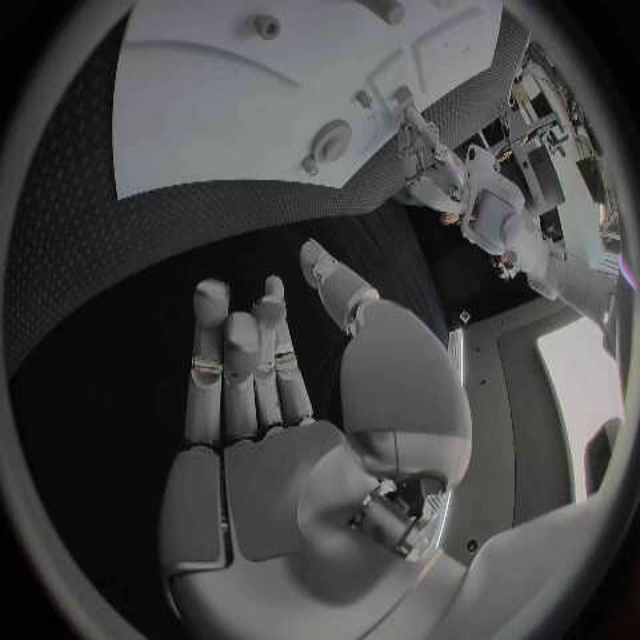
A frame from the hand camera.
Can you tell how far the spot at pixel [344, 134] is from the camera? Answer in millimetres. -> Around 186 mm
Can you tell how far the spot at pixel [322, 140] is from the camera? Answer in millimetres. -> Around 183 mm
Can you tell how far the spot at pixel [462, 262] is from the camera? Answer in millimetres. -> Around 2007 mm
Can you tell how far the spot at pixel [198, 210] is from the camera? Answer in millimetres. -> Around 176 mm
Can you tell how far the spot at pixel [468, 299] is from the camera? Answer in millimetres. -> Around 2112 mm
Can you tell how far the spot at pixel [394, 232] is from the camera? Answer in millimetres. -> Around 1727 mm
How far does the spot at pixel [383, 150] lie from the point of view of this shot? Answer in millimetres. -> Around 295 mm
